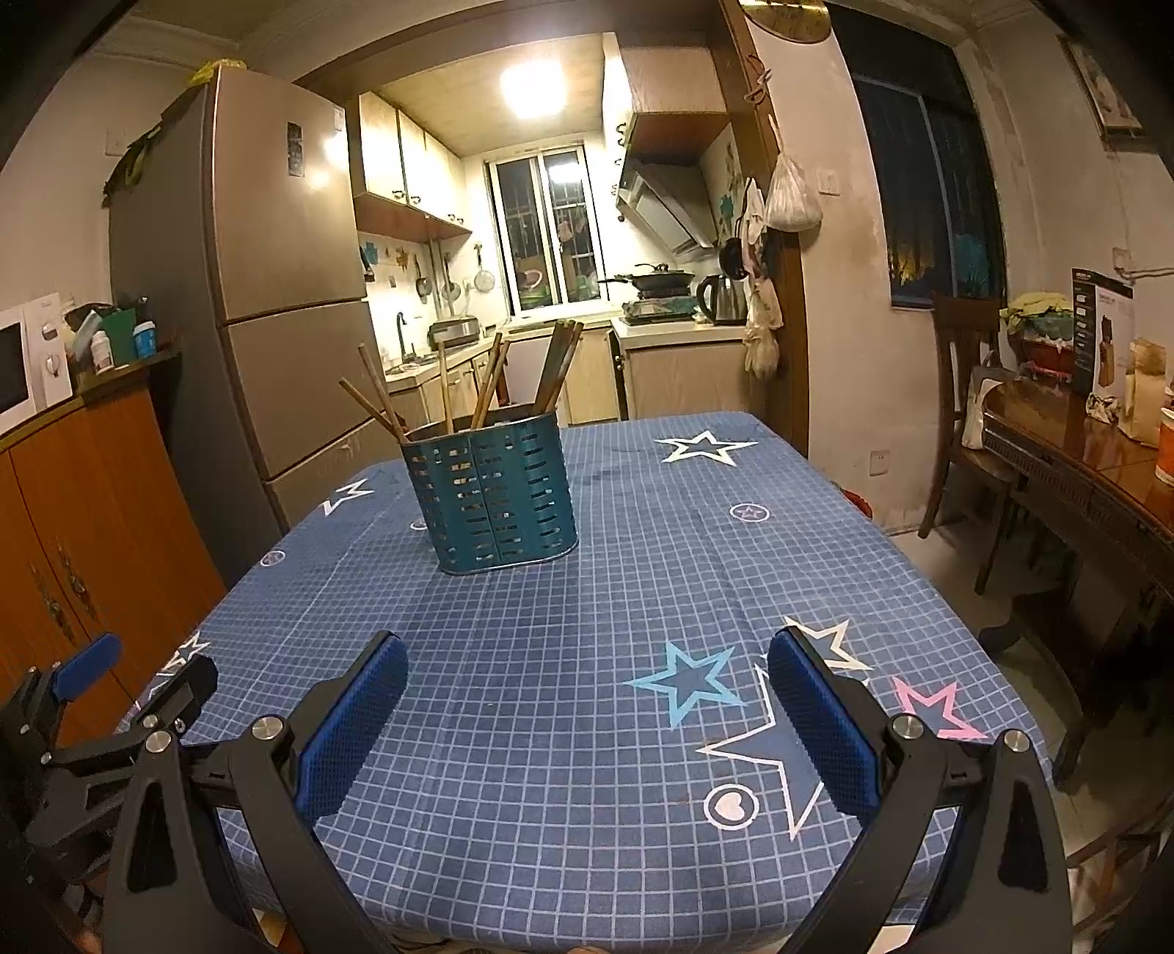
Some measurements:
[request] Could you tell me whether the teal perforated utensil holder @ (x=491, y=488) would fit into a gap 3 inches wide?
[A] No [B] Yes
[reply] [A]
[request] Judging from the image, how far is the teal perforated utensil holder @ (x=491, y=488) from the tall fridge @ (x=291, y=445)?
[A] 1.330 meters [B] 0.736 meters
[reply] [B]
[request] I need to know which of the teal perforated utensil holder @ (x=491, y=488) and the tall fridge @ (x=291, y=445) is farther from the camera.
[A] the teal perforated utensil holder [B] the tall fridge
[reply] [B]
